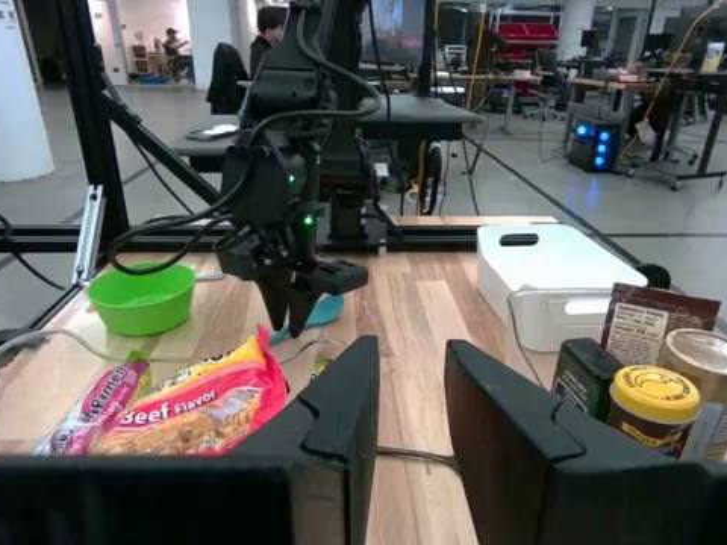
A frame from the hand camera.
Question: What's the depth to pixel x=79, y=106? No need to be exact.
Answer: 27 inches

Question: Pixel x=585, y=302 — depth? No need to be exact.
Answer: 20 inches

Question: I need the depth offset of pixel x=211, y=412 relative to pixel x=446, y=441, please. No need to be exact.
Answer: -6 inches

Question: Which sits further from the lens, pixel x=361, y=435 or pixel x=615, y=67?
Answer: pixel x=615, y=67

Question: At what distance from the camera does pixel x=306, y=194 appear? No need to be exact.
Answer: 19 inches

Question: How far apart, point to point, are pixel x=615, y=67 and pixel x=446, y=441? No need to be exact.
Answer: 211 inches

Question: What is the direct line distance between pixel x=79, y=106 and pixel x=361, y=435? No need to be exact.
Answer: 30 inches

